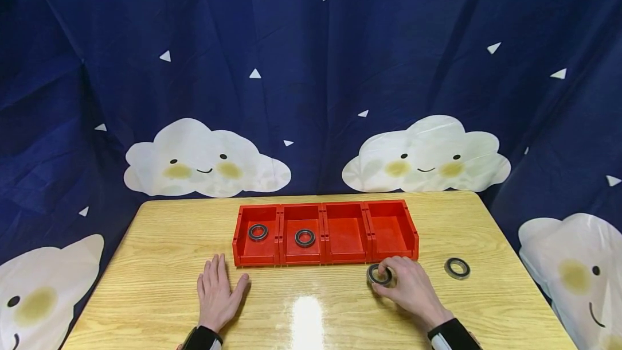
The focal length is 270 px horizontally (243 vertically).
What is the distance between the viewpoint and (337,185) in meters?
0.790

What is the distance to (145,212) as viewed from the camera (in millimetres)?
793

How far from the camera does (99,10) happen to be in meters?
0.417

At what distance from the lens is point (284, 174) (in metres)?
0.754

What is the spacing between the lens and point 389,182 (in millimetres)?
793

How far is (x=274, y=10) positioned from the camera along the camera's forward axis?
0.452m

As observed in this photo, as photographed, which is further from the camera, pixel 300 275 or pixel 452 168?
pixel 452 168

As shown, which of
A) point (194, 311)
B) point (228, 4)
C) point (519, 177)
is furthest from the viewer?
point (519, 177)

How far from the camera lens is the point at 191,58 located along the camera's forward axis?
1.657 ft

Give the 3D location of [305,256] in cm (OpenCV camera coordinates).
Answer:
(-1.3, 22.3, 68.9)

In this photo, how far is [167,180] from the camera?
76.2 centimetres

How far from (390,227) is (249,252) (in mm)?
372

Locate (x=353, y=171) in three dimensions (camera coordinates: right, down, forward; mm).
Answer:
(117, -12, 753)

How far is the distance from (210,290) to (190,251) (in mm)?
157

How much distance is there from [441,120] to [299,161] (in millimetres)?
352

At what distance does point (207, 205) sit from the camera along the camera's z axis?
80.8 cm

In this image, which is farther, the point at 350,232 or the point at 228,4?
the point at 350,232

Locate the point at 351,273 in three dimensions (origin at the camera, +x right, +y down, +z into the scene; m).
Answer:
(0.094, 0.251, 0.649)

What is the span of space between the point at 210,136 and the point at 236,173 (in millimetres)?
144

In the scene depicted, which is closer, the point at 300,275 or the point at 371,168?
the point at 300,275

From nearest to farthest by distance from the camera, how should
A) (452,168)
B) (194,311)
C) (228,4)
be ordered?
(228,4)
(194,311)
(452,168)

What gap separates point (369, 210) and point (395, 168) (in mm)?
153

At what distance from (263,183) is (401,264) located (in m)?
0.422
